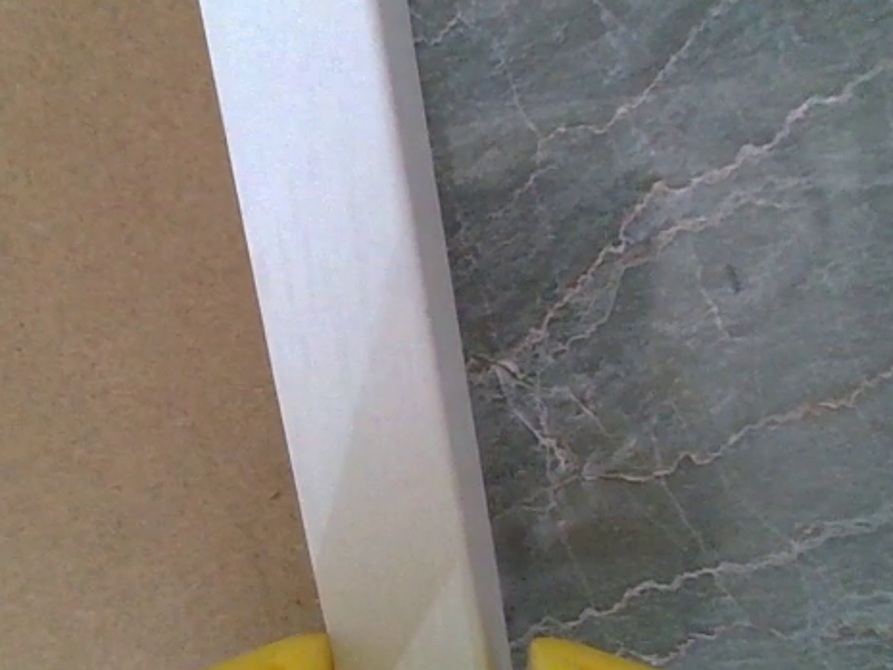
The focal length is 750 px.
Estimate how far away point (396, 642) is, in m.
0.088
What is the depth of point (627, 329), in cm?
10.2
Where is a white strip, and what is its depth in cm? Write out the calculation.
Position in the image: (304, 16)
Endpoints: (283, 412), (464, 377)
Size in pixels = √((464 − 283)² + (412 − 377)²) = 184 px
Physical size ≈ 2.1 cm
Distance from the camera = focal length × physical size / size in pixels = 750 × 2.1 / 184 = 8.6 cm
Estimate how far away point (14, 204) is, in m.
0.110
